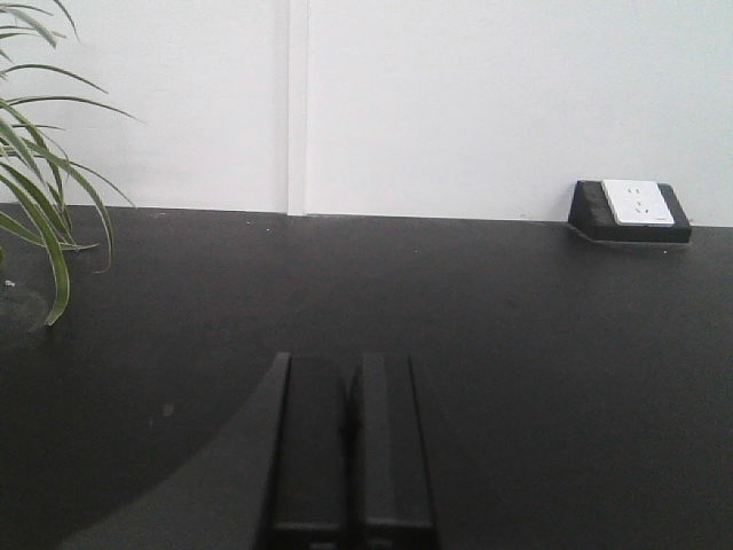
Please determine whether the point at [275, 309] is closer to the camera than the point at [663, 485].
Answer:
No.
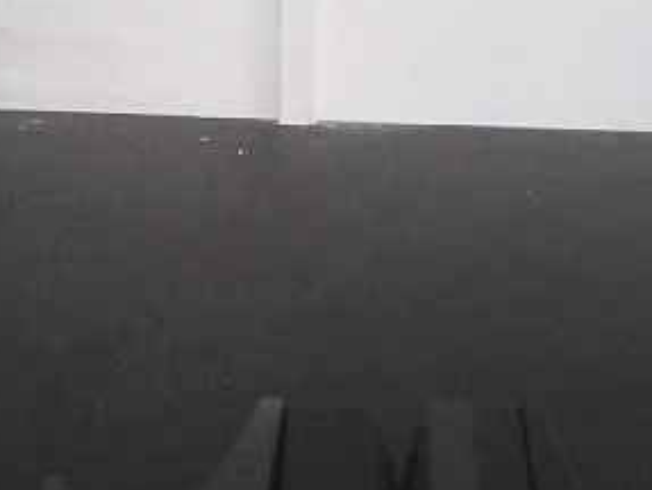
Please determine whether the point at [296, 78] is closer to the camera than the point at [398, 364].
Answer:
No.
